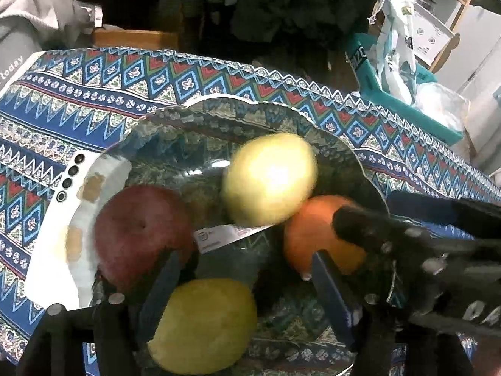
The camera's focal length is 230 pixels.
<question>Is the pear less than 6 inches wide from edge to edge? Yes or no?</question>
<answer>yes</answer>
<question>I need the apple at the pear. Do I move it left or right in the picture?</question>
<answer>right</answer>
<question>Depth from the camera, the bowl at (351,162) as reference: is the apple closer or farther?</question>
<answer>closer</answer>
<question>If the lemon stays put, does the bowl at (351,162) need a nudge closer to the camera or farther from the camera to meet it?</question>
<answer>closer</answer>
